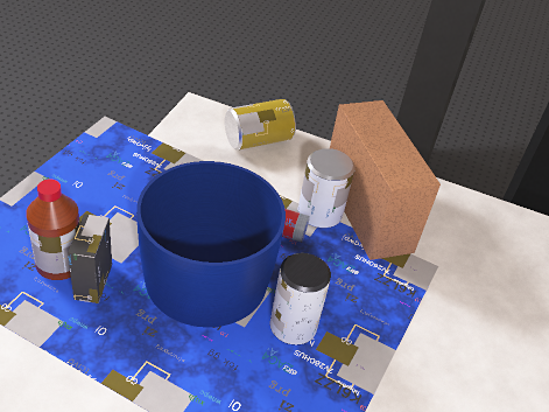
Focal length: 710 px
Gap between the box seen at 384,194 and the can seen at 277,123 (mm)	84 mm
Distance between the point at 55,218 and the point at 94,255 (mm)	75 mm
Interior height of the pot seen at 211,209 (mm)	137 mm
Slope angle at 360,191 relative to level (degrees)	90°
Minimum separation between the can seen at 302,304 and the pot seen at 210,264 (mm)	17 mm
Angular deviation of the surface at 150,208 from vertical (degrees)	2°
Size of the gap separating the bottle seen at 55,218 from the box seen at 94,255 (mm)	6 mm
